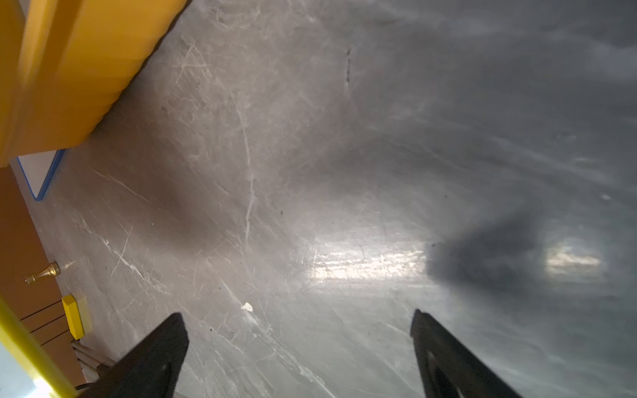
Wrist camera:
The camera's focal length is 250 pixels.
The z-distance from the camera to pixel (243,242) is 6.9 inches.
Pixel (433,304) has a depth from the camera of 4.8 inches.
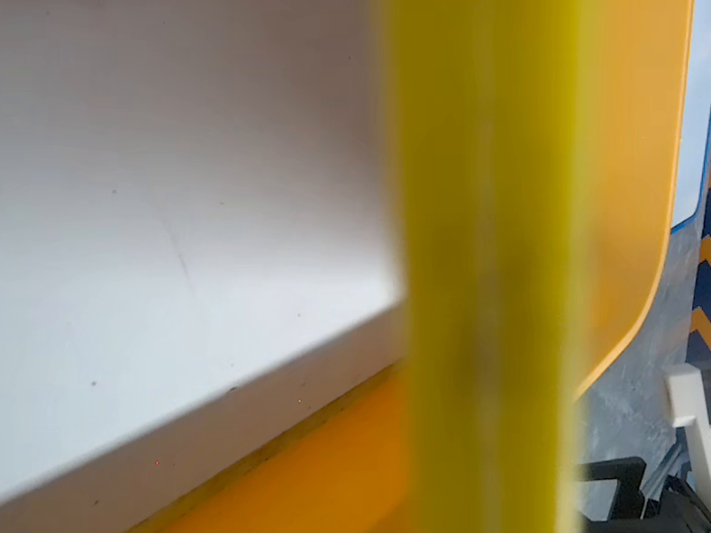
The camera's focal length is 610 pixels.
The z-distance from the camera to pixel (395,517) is 7.9 inches.
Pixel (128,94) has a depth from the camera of 6.6 inches.
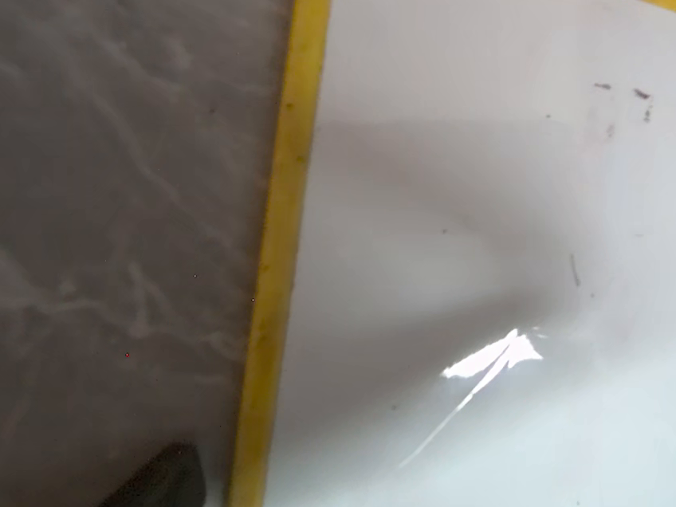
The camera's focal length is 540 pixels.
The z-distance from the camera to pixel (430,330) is 4.4 inches.
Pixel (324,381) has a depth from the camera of 4.4 inches.
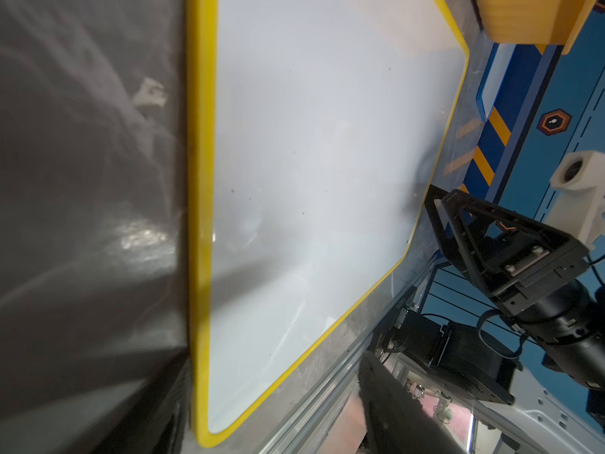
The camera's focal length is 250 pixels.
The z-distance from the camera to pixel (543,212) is 22.6 inches.
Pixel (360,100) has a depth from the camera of 4.7 inches.
